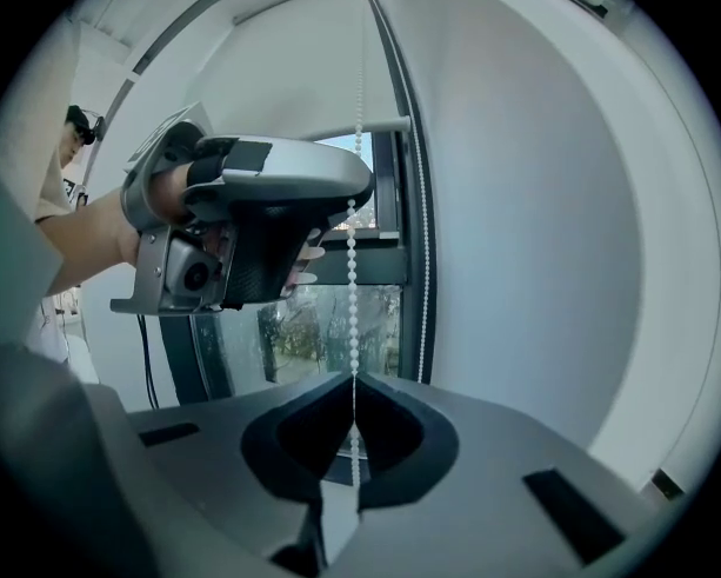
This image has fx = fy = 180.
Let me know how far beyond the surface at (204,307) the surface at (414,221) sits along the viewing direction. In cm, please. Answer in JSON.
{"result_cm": 12.7}
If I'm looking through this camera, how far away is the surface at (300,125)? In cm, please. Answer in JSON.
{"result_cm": 22.4}
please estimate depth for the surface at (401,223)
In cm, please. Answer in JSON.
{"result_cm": 27.9}
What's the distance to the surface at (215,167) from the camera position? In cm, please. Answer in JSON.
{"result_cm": 8.2}
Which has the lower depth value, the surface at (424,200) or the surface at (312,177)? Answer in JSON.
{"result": "surface at (312,177)"}
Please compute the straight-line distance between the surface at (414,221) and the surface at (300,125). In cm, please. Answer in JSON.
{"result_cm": 25.1}
